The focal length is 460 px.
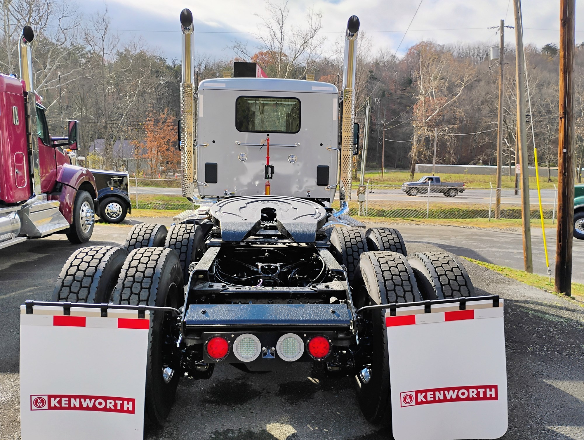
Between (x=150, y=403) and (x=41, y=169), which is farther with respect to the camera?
(x=41, y=169)

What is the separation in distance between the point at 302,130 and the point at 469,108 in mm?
72857

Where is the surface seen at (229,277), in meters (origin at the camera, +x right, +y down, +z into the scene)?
(-0.52, 0.48, 3.85)

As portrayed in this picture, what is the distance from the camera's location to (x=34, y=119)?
8.06 metres

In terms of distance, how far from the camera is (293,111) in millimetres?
6531

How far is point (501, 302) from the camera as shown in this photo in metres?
2.67

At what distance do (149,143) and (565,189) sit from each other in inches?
1569

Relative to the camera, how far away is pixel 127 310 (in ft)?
8.29

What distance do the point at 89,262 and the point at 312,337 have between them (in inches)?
64.8

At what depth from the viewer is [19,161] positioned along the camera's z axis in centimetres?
779

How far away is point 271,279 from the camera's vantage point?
364cm

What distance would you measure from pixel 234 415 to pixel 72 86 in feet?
146

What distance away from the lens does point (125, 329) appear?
8.32 ft

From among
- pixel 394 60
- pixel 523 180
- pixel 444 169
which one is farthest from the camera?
pixel 394 60

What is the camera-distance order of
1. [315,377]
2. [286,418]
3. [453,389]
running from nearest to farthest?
1. [453,389]
2. [286,418]
3. [315,377]

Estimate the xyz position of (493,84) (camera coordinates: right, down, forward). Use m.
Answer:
(29.02, -19.58, 66.88)

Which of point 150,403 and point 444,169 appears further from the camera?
point 444,169

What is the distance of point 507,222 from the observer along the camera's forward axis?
60.2 ft

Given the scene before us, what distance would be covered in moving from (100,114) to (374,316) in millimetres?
43585

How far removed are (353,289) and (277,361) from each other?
50.0 inches

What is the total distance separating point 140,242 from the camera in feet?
15.8

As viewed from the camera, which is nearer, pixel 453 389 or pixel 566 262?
pixel 453 389

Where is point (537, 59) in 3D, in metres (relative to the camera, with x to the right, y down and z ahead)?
(38.41, -25.06, 72.50)
